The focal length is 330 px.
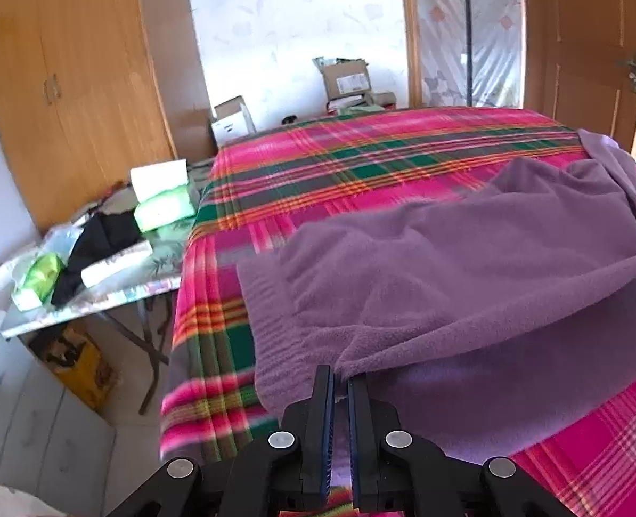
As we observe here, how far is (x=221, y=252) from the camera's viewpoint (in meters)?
0.28

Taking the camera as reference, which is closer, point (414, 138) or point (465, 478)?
point (465, 478)

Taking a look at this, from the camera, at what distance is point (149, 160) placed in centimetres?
99.3

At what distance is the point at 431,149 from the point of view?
1.400 ft

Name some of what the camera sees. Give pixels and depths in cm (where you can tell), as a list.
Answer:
- wooden wardrobe (80, 83)
- wooden door (591, 30)
- cluttered side table (96, 264): 51.4 cm
- purple fleece garment (479, 269): 19.9 cm

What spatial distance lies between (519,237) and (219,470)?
9.55 inches

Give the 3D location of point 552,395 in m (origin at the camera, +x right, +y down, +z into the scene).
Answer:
(0.126, 0.071, 0.132)

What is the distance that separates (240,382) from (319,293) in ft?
0.23

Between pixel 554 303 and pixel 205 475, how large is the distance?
0.534 ft

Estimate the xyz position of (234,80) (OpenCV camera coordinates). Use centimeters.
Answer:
(-40.7, -84.6, 135.5)

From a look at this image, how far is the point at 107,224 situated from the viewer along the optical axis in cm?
65.0

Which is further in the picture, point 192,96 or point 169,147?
point 192,96

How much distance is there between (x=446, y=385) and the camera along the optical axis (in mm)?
149

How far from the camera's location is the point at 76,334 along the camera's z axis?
3.058 ft

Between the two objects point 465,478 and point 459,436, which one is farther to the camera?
point 459,436

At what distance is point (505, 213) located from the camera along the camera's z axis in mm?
236

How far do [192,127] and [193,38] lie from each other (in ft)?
1.60

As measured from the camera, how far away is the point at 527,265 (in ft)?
0.63
